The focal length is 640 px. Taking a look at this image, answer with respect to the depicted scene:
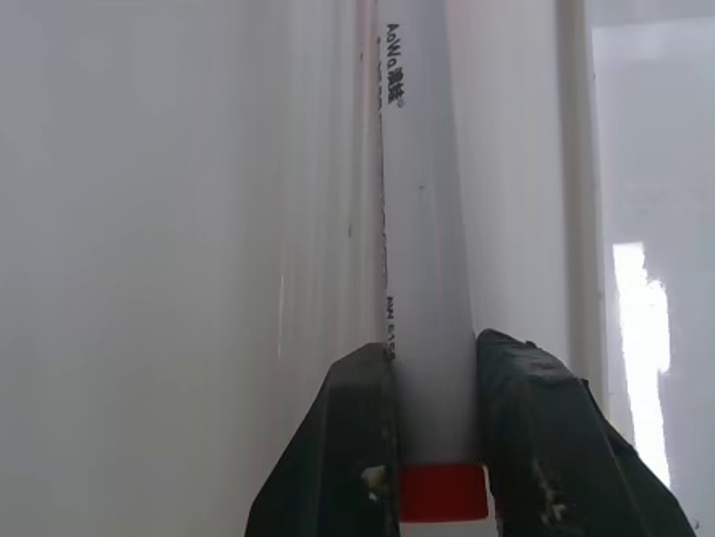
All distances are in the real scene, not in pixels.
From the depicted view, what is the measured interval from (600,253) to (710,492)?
0.168 ft

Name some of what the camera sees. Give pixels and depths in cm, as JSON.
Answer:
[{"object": "barrel", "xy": [414, 222], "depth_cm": 9.7}]

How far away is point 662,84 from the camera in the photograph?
13.4 centimetres

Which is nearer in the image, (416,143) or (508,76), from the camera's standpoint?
(416,143)

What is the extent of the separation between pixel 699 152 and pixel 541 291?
4.4cm

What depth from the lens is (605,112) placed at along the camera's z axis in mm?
135

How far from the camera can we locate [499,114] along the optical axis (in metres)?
0.14

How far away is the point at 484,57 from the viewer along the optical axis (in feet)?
0.47

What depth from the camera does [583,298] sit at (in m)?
0.13

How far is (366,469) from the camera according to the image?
65 millimetres

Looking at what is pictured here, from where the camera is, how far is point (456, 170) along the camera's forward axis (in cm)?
10.4

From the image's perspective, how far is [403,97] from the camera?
0.342 ft

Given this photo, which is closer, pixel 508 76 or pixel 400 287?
pixel 400 287

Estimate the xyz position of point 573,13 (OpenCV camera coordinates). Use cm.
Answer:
(4.7, -5.6, 14.0)

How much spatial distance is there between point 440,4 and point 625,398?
3.26 inches

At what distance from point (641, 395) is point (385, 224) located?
64 mm

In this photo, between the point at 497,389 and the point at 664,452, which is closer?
the point at 497,389

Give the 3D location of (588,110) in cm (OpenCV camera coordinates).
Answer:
(4.9, -3.4, 13.6)
